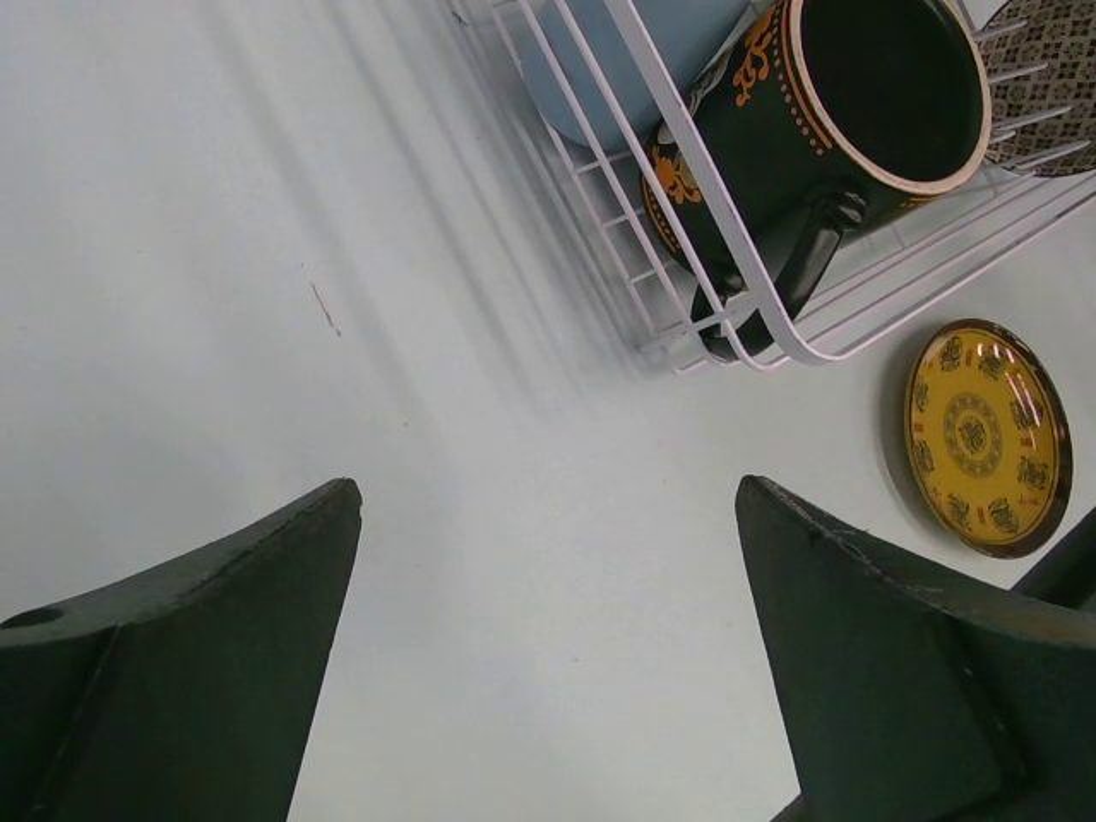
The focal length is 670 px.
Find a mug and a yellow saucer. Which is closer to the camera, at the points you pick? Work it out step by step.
Mug: pixel (843, 112), depth ≈ 24.5 cm
Yellow saucer: pixel (987, 432), depth ≈ 42.4 cm
Compare the depths: 24.5 < 42.4
Answer: mug
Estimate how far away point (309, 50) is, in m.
0.294
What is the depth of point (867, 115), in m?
0.250
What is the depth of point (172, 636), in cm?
7.9
